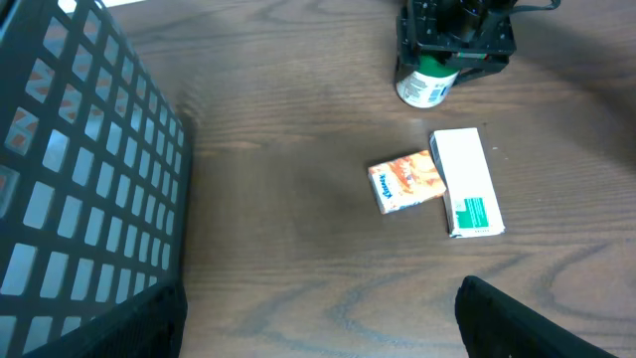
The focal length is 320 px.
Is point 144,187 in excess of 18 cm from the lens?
Yes
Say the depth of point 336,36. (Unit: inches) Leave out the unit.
19.7
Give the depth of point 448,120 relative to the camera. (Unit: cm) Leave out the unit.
41.9
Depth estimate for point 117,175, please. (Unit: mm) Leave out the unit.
261
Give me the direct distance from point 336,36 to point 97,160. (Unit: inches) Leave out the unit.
15.2
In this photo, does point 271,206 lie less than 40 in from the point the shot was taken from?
Yes
